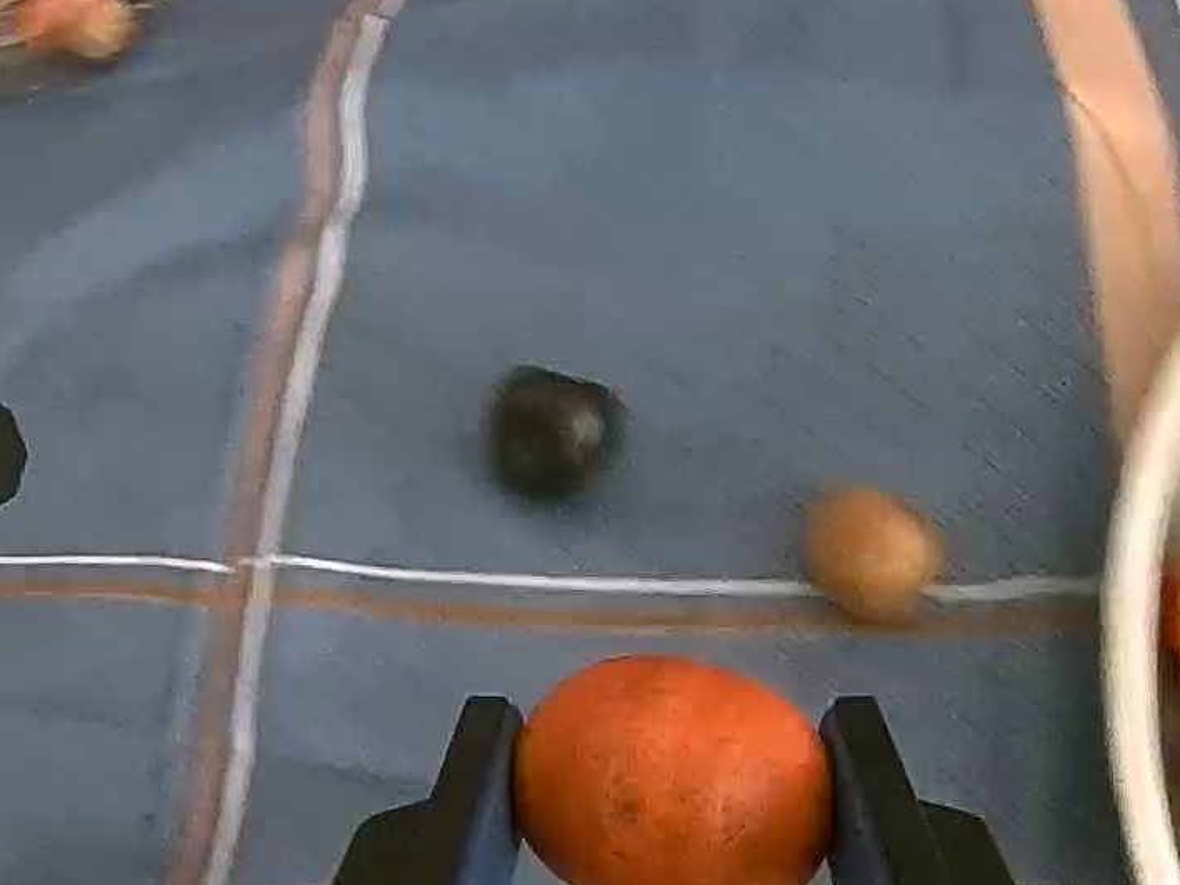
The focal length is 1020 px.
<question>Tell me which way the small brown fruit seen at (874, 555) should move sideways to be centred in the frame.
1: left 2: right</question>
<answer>1</answer>
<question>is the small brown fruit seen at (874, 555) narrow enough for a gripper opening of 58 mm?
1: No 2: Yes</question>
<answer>2</answer>
